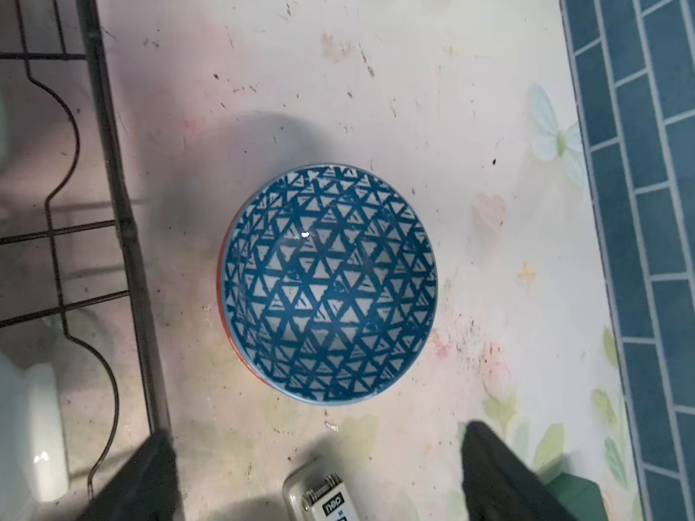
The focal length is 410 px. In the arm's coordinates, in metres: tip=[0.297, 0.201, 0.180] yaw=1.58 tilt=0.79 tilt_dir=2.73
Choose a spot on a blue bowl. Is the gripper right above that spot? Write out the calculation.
Blue bowl: pixel (326, 254)
Where the gripper would land: (202, 367)
Gap right in the image ≈ 0.072 m
Gap up in the image ≈ 0.063 m
Image right, in the arm's axes = (cos(yaw), sin(yaw)) = (cos(1.58), sin(1.58)) = (-0.009, 1.000)
Image up, in the arm's axes = (-sin(yaw), cos(yaw)) = (-1.000, -0.009)
Move = gap right × image right + gap up × image up = 0.072 × (-0.009, 1.000) + 0.063 × (-1.000, -0.009) = (-0.064, 0.071) m
Target = tip + move = (0.297, 0.201) + (-0.064, 0.071) = (0.233, 0.272) m
Length of the move = √((-0.064)² + 0.071²) = 0.096 m
Lined up (within 0.02 m)? 0.096 ≥ 0.02, so no
